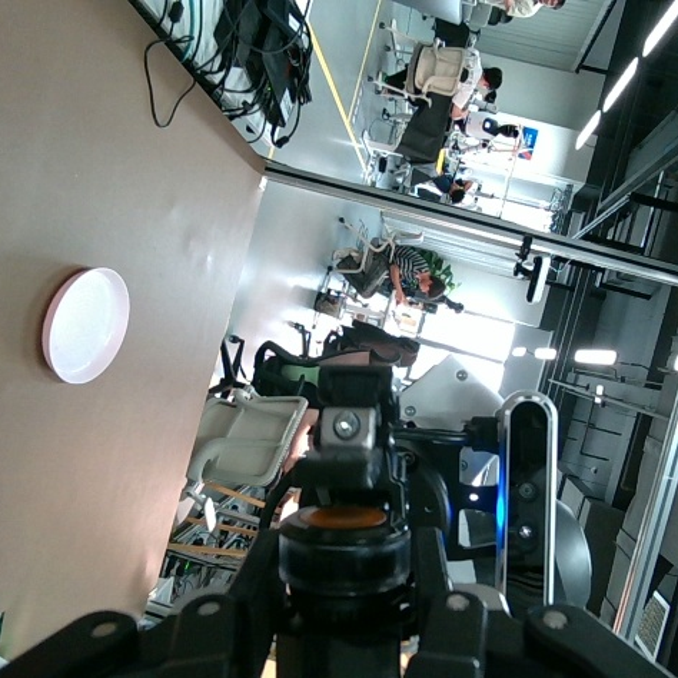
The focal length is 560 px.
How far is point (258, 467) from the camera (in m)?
2.08
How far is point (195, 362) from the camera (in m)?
1.29
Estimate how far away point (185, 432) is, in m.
1.34
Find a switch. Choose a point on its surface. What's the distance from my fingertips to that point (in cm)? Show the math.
Where the fingertips would meet: at (348, 558), depth ≈ 16.4 cm
Switch: at (348, 519), depth ≈ 16.4 cm
Forward = object depth - fingertip depth = 16.4 - 16.4 = 0.0 cm
Right of the fingertips ≈ 0.0 cm
Down from the fingertips ≈ -1.2 cm
Distance = √(forward² + right² + down²) = √(0.0² + 0.0² + (-1.2)²) = 1.2 cm
